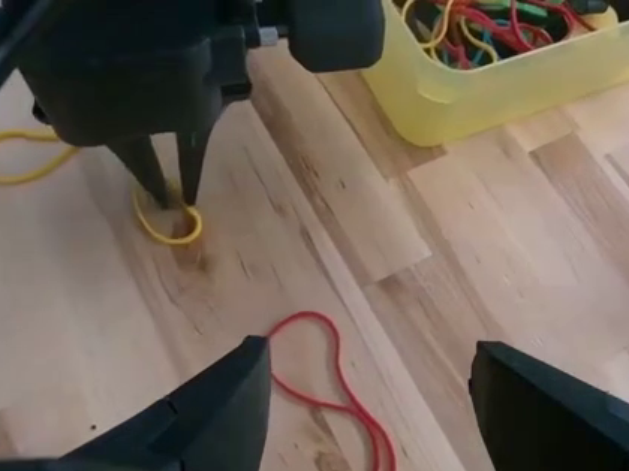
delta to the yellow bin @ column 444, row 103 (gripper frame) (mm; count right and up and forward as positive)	43, 49, 150
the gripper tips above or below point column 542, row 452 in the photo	above
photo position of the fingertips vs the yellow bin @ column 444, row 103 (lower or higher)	lower
